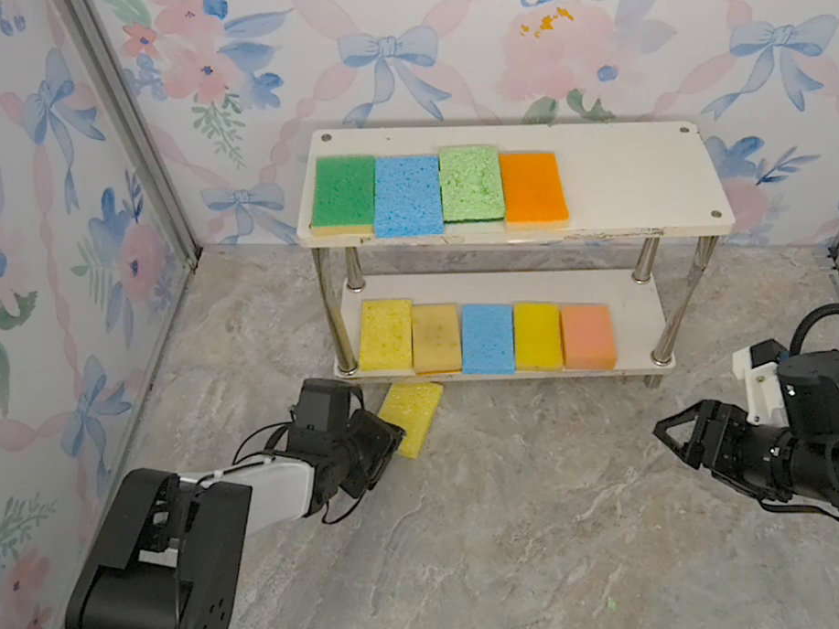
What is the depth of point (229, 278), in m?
1.196
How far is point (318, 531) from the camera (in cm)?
90.2
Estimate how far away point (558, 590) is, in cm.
86.0
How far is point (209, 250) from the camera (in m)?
1.249
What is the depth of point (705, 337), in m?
1.112
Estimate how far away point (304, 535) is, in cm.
90.2
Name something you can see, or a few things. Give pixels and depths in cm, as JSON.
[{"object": "dark green sponge", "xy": [343, 197], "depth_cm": 77.0}, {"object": "salmon pink sponge", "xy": [588, 332], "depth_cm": 101.2}, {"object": "yellow sponge front", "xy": [538, 342], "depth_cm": 100.1}, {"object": "orange sponge", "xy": [534, 197], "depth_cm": 77.8}, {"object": "blue sponge by shelf", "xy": [409, 196], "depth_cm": 78.2}, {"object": "blue sponge", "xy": [488, 331], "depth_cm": 101.9}]
